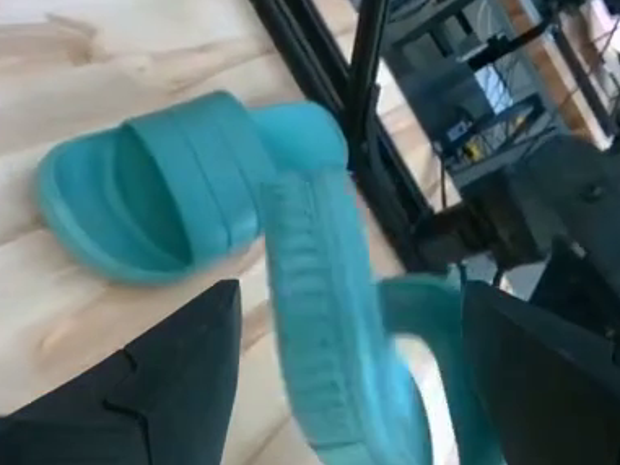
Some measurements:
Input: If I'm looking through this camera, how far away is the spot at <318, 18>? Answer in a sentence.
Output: Relative to the camera, the spot at <318, 18> sits at a depth of 52.9 cm.
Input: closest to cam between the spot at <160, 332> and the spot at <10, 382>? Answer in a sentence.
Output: Out of the spot at <160, 332> and the spot at <10, 382>, closest to the camera is the spot at <160, 332>.
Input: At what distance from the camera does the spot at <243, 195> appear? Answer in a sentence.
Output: Relative to the camera, the spot at <243, 195> sits at a depth of 32.8 cm.
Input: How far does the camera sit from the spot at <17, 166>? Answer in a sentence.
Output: From the lens, the spot at <17, 166> is about 29.4 cm away.
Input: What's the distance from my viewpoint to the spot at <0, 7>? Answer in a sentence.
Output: The distance from the camera to the spot at <0, 7> is 31.9 cm.
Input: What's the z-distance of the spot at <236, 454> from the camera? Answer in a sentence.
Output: Seen from the camera, the spot at <236, 454> lies at a depth of 33.0 cm.
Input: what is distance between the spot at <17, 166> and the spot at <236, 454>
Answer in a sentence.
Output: Taking depth into account, the spot at <17, 166> and the spot at <236, 454> are 21.2 cm apart.
